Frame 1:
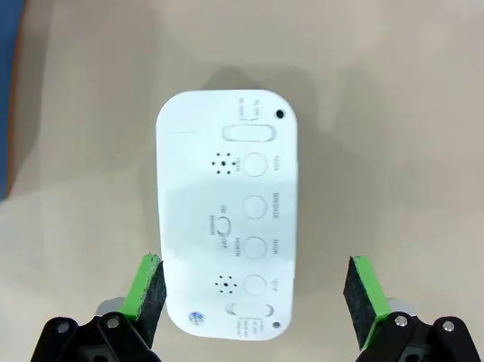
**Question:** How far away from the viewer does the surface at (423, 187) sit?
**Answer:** 192 millimetres

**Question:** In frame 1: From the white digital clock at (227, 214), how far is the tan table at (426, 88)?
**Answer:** 149 millimetres

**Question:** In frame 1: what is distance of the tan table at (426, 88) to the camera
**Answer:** 183 millimetres

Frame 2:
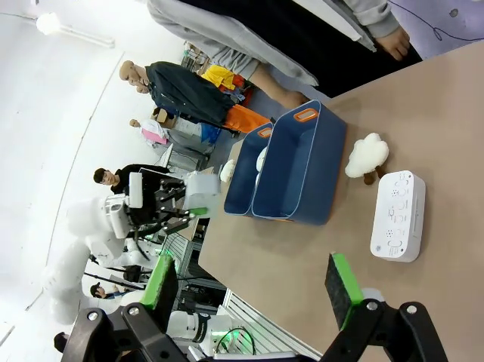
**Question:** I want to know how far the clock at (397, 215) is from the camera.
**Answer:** 362 millimetres

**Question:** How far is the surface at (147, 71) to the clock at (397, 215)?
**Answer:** 2302 millimetres

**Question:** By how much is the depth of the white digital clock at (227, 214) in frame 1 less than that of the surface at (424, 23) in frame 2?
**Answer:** 1320 millimetres

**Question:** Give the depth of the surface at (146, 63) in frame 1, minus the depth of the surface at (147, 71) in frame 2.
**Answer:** -1926 millimetres

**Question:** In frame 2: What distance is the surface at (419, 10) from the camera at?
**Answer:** 1534 millimetres

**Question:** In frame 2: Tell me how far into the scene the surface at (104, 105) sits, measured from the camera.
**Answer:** 4922 millimetres

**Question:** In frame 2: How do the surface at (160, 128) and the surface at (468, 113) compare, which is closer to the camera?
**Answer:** The surface at (468, 113)

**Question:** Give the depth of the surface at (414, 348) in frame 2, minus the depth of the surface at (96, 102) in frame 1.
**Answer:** -142 millimetres

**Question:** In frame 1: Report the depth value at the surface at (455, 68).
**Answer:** 178 millimetres

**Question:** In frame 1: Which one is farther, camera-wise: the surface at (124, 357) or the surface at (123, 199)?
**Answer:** The surface at (123, 199)

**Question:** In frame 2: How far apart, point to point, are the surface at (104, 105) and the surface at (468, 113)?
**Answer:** 5790 millimetres

